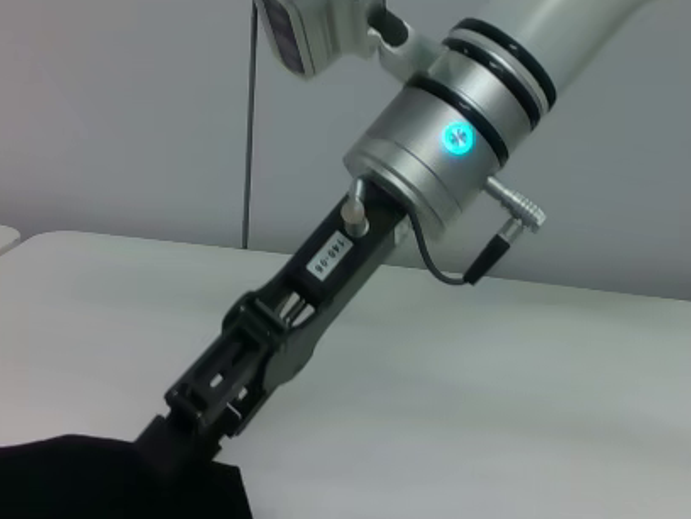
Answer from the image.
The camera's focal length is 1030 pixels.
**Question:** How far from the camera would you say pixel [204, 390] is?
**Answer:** 41.4cm

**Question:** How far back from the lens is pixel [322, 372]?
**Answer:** 58.3cm

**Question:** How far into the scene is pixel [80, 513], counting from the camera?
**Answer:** 41.3cm

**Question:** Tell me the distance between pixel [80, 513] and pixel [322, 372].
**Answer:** 19.6cm

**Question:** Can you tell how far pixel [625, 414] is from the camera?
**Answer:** 55.8cm

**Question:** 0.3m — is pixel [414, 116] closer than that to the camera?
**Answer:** no

